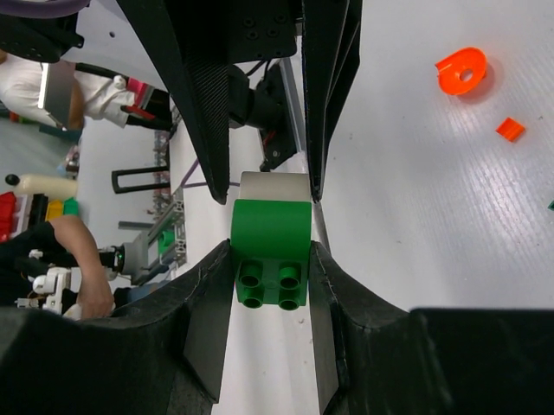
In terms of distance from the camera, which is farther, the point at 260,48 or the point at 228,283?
the point at 260,48

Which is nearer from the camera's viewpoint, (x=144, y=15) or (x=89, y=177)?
(x=144, y=15)

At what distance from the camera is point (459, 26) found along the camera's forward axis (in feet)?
1.19

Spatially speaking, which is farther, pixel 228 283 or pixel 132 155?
pixel 132 155

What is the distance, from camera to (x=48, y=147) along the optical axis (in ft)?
8.20

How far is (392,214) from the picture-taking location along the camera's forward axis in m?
0.41

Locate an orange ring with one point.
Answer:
[463, 71]

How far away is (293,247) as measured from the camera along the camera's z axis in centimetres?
13.3

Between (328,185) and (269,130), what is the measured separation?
0.19 metres

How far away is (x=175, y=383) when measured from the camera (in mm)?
69

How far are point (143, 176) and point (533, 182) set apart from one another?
6.113ft

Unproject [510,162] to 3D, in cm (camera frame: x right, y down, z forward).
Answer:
(20.7, -3.9, 30.8)

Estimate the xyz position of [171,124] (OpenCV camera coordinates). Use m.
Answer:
(-0.388, -0.283, 1.172)

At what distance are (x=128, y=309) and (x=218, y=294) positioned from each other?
34 mm

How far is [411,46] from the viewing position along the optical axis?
408 millimetres

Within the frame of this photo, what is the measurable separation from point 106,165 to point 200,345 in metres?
2.53

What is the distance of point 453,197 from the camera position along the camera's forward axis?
347mm

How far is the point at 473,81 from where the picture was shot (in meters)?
0.33
